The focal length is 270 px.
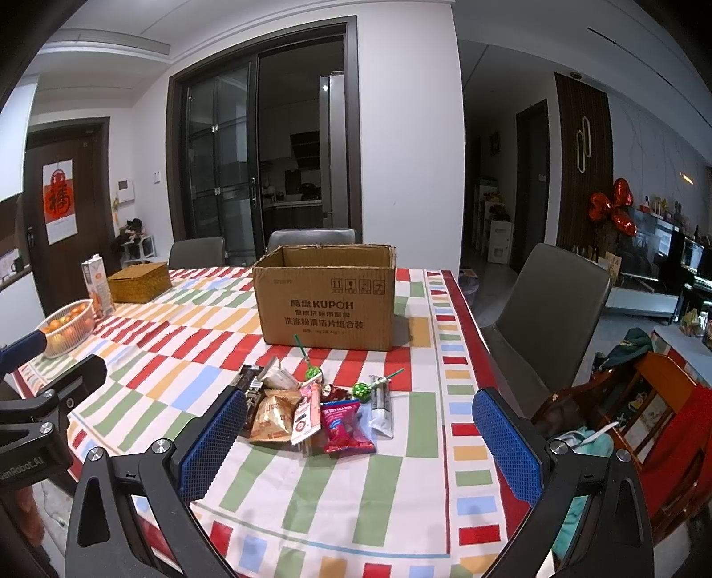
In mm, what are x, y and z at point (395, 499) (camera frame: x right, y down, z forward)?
(35, 191, 219)

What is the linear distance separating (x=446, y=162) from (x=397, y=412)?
56.25 inches

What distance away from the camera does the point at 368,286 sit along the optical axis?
40.4 centimetres

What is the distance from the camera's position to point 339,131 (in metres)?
1.47

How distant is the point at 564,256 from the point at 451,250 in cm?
92.8

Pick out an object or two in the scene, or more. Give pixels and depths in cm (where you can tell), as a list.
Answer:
- dark brown packet (249, 383): 34.9 cm
- clear packet (381, 406)
- red packet (344, 425): 28.6 cm
- open cardboard box (329, 295): 41.8 cm
- woven box (140, 275): 65.5 cm
- juice carton (98, 286)

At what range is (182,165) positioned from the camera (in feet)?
5.36

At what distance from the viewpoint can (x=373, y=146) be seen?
4.435 feet

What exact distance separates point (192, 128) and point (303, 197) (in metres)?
2.27

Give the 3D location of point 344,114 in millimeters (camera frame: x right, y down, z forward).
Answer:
(-97, -1179, 1394)

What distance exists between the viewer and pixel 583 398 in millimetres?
379

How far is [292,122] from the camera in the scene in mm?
3155

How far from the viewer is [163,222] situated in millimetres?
1771

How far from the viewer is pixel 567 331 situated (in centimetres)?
57.2

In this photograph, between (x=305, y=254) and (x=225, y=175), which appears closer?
(x=305, y=254)

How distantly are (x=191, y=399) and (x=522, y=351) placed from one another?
0.88m

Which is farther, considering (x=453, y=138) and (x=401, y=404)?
(x=453, y=138)

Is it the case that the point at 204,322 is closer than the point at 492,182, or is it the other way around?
the point at 204,322
